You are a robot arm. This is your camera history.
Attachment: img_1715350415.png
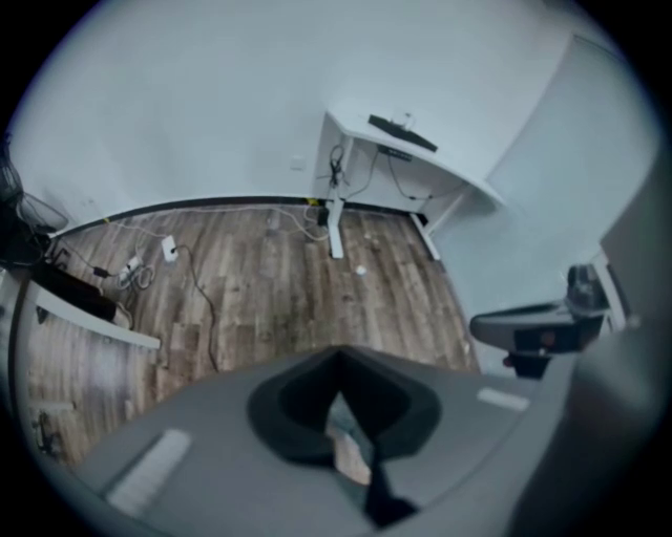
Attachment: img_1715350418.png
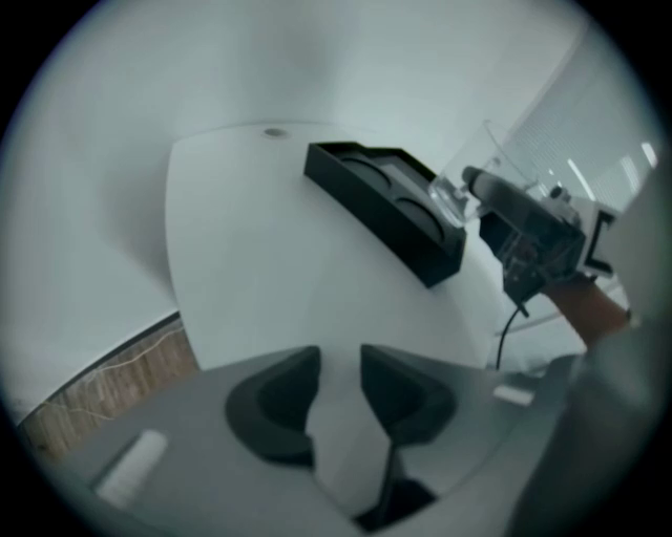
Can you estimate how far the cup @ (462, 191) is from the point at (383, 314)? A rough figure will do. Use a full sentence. The real-world distance between the point at (383, 314) and the cup @ (462, 191) is approximately 13 cm.
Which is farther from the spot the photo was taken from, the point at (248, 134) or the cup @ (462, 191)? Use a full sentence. Measured from the camera, the farther of the point at (248, 134) and the cup @ (462, 191) is the point at (248, 134).
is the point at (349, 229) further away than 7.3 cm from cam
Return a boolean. true
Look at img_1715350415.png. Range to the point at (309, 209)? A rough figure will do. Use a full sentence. The point at (309, 209) has a depth from the camera of 127 cm.
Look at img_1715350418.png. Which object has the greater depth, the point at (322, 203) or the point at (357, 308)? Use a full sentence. Of the two, the point at (322, 203) and the point at (357, 308), the farther is the point at (322, 203).
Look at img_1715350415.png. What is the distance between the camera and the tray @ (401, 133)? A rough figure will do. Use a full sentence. The distance from the camera to the tray @ (401, 133) is 50 cm.
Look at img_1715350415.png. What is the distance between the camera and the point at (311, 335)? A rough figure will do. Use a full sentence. The point at (311, 335) has a depth from the camera of 79 cm.
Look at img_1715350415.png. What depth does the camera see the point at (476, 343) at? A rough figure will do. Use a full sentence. Measured from the camera, the point at (476, 343) is 96 cm away.
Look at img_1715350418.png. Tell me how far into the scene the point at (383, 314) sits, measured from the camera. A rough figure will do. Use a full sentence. The distance between the lens and the point at (383, 314) is 13 cm.
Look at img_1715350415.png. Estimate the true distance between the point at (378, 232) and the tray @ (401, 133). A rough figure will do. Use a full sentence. The direct distance between the point at (378, 232) and the tray @ (401, 133) works out to 87 cm.
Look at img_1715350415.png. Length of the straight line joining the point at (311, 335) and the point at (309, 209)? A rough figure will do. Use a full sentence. The Euclidean distance from the point at (311, 335) to the point at (309, 209) measures 98 cm.
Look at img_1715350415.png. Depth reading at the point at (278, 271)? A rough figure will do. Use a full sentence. From the lens, the point at (278, 271) is about 93 cm away.
